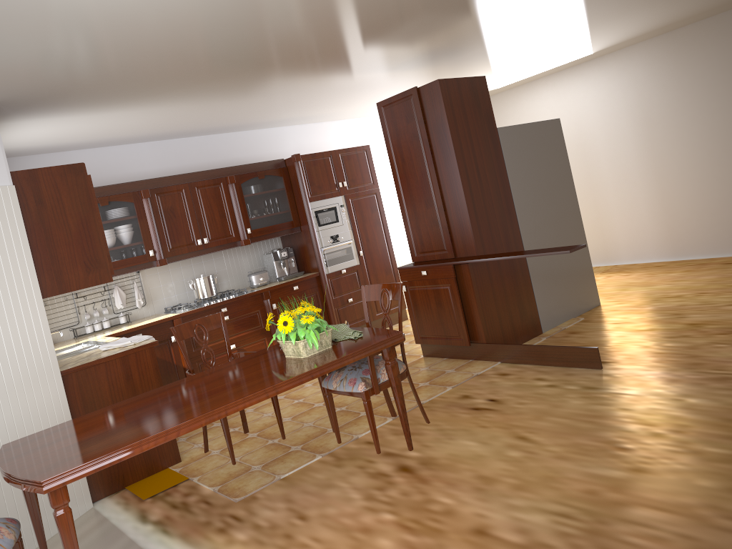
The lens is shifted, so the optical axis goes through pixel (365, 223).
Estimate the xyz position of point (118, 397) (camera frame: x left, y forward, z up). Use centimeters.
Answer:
(155, 395, -108)

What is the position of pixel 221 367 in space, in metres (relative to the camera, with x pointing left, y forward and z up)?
(0.70, 3.07, -0.70)

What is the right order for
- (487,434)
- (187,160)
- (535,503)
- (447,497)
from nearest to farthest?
(535,503) → (447,497) → (487,434) → (187,160)

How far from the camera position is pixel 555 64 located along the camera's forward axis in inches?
281

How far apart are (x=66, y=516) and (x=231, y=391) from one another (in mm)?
719

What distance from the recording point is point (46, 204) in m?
3.85

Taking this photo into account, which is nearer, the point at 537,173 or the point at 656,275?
the point at 537,173

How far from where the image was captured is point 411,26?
163 inches

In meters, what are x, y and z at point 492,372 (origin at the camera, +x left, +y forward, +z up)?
(-0.91, 4.55, -1.07)

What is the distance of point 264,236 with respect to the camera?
6298mm

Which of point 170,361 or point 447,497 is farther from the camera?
point 170,361

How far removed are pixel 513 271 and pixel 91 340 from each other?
3.40 metres

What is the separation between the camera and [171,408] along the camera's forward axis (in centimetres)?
250

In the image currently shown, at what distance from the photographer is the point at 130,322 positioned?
569 centimetres

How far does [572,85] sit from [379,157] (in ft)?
8.19

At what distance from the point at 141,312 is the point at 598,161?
541cm

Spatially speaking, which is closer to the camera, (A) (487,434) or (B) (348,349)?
(B) (348,349)

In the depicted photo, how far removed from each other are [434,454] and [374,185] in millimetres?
4081

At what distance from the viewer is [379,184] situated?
7881mm

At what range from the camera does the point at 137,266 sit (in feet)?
18.0

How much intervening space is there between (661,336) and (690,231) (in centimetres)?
293

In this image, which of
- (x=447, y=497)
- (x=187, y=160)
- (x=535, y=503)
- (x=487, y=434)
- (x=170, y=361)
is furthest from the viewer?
(x=187, y=160)

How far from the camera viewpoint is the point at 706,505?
2356 millimetres
